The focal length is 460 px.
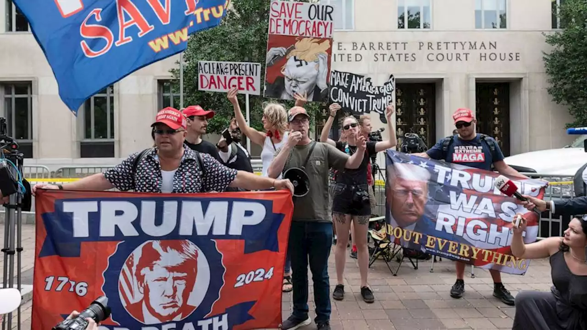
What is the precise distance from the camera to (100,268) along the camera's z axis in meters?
3.15

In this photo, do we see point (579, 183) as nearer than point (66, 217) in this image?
No

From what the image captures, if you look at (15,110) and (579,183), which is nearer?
(579,183)

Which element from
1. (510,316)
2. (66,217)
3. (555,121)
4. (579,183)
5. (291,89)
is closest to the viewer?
(66,217)

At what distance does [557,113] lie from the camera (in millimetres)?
20422

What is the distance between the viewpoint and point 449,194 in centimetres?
530

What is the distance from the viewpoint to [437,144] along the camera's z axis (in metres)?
5.49

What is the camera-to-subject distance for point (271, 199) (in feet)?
11.2

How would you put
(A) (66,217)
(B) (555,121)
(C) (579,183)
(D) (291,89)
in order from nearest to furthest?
(A) (66,217) < (C) (579,183) < (D) (291,89) < (B) (555,121)

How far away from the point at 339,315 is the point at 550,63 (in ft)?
63.1

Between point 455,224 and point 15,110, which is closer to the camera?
point 455,224

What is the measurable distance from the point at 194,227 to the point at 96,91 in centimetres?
144

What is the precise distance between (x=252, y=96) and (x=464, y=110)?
11.1 meters

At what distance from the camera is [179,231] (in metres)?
3.22

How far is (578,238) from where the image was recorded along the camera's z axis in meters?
3.00

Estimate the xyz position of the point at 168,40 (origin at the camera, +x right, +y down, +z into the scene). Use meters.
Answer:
(-1.20, -1.20, 4.42)

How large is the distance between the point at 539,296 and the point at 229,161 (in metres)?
3.38

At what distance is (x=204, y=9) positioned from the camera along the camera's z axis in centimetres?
509

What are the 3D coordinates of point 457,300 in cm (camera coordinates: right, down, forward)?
(181, 150, 505)

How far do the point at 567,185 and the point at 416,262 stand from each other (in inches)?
105

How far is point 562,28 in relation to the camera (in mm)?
20172

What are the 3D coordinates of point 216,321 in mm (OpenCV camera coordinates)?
(-539, 1103, 3223)

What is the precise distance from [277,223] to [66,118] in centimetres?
2053
